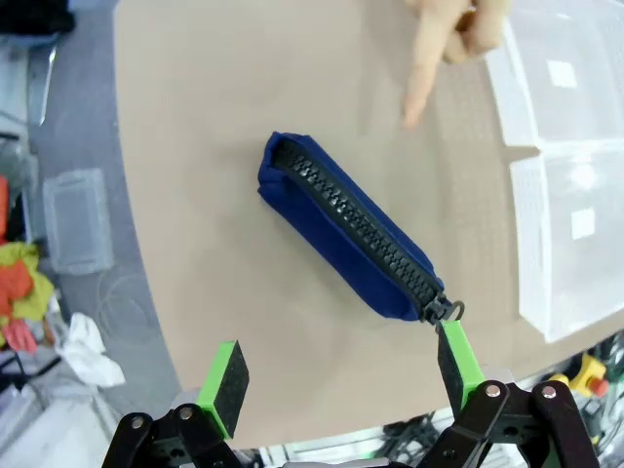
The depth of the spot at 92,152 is 46 inches.
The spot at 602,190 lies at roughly 15 inches from the camera.
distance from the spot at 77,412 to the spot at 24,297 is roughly 23 inches
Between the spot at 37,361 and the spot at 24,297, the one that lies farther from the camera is the spot at 37,361.
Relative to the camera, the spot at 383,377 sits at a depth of 16 inches.
